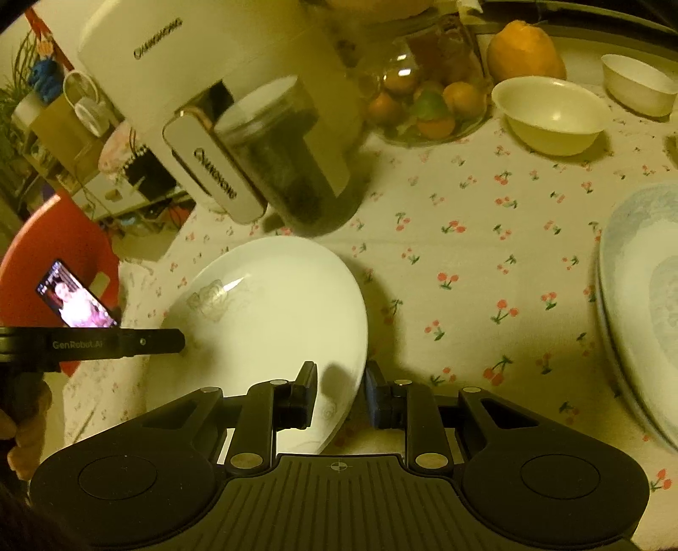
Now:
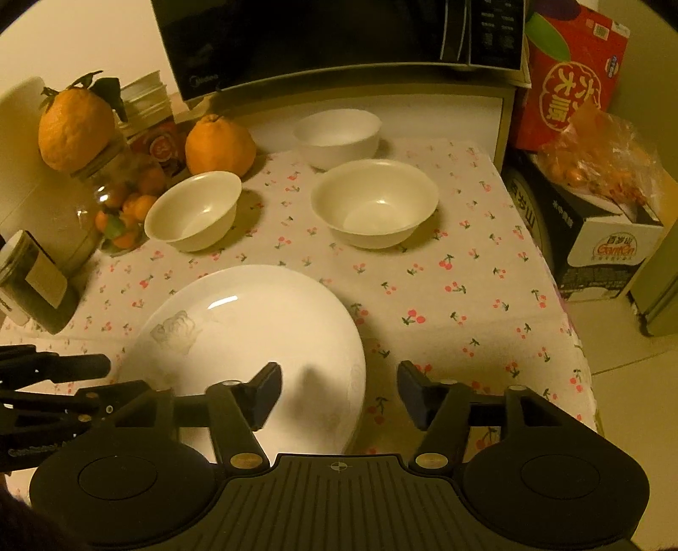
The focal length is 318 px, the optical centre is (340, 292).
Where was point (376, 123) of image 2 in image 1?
[669, 82]
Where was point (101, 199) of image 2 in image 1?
[399, 73]
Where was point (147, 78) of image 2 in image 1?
out of view
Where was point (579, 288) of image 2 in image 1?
out of view
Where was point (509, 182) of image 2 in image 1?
out of view
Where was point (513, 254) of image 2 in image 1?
out of view
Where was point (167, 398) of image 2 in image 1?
on the gripper
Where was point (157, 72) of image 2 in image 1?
out of view
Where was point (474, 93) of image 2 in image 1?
out of view
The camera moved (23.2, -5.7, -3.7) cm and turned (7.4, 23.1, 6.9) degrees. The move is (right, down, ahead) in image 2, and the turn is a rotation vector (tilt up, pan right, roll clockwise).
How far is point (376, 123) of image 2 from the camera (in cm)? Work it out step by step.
In image 1: (669, 82)
Lens distortion: too large to triangulate
Estimated depth: about 35.8 cm
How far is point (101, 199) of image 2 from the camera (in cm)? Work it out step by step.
In image 1: (399, 73)
Lens distortion: too large to triangulate
Estimated depth: about 30.0 cm
